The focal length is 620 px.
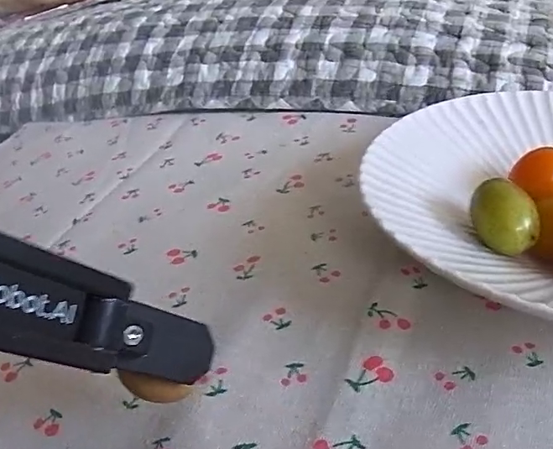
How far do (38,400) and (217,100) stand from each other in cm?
28.0

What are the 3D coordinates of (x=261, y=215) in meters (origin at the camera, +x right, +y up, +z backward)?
(-0.008, 0.005, -0.331)

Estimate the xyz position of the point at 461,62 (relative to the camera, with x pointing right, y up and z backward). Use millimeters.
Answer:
(121, 114, -404)

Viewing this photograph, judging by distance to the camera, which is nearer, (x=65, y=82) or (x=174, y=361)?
(x=174, y=361)

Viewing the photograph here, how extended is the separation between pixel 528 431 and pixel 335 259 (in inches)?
4.82

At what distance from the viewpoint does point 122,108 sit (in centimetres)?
50.0

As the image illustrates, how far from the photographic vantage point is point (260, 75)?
0.452 meters

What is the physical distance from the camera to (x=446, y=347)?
227 mm

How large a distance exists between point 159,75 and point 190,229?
0.205 metres

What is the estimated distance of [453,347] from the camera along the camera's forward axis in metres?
0.226

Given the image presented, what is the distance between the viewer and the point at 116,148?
454 millimetres

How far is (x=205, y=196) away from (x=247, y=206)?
0.031m

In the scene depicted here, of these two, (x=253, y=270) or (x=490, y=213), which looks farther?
(x=253, y=270)

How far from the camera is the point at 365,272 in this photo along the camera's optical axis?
0.886 ft

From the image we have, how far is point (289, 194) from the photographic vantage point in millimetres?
344

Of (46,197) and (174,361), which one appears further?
(46,197)

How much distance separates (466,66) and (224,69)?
176mm

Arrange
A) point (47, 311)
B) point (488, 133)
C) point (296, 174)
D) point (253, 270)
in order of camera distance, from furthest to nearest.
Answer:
point (296, 174), point (488, 133), point (253, 270), point (47, 311)

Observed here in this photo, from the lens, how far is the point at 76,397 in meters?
0.236

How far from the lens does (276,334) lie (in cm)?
24.5

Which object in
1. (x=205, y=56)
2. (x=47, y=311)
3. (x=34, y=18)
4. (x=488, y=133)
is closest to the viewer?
(x=47, y=311)

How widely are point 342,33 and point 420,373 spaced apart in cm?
30.0

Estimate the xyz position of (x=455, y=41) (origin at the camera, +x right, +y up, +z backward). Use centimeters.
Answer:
(12.1, 13.3, -41.7)
